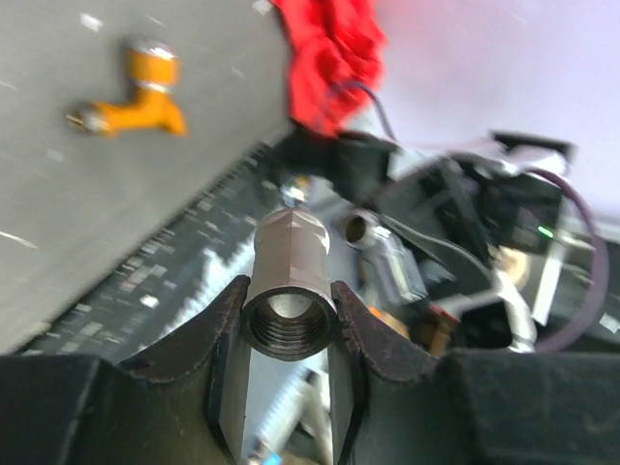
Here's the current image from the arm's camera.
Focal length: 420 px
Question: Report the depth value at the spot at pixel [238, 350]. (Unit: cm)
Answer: 9.9

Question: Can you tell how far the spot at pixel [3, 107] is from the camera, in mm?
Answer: 274

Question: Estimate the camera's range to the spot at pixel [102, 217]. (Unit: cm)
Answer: 36.2

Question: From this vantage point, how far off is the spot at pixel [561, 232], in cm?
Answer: 34.2

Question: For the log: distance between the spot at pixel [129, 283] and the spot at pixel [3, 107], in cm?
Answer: 19.0

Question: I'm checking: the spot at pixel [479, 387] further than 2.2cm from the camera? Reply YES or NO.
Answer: YES

